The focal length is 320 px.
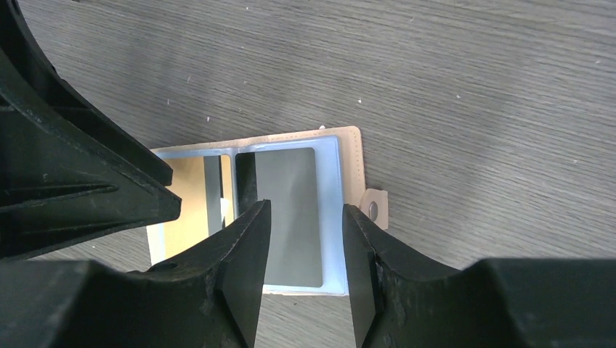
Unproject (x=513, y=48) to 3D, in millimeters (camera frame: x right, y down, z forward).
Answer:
(113, -71, 173)

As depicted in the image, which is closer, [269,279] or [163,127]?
[269,279]

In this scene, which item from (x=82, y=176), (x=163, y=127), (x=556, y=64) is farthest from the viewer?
(x=163, y=127)

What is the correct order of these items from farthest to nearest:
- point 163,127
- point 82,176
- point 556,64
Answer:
point 163,127
point 556,64
point 82,176

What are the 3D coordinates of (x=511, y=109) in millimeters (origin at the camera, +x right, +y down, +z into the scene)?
(113, -37, 175)

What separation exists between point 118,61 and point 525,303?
279 millimetres

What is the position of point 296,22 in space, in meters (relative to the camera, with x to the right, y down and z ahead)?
(-0.009, -0.098, 0.201)

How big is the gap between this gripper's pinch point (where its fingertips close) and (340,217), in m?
0.047

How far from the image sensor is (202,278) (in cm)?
6.0

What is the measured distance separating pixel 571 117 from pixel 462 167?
2.40 inches

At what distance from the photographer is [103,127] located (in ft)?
0.559

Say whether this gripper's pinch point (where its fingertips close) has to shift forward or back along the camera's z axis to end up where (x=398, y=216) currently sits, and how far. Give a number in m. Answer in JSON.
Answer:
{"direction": "forward", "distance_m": 0.041}

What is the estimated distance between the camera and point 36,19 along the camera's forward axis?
24.9cm

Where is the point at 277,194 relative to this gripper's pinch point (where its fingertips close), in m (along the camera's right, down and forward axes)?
(-0.017, -0.004, 0.049)

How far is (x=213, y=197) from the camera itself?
0.209 m

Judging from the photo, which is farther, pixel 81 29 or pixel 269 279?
pixel 81 29

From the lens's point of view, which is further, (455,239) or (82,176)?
(455,239)

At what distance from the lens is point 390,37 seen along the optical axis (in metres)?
0.188

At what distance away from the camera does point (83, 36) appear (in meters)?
0.240

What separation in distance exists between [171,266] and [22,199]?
9.8 centimetres

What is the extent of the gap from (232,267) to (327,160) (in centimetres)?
12.0

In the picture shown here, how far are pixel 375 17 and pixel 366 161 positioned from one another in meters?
0.088

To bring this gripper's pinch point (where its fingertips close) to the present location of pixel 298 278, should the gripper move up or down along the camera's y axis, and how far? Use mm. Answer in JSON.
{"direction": "down", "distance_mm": 48}

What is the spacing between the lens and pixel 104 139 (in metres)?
0.172

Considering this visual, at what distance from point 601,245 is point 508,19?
133 mm

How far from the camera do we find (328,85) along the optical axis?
19.8cm

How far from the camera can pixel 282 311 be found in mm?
210
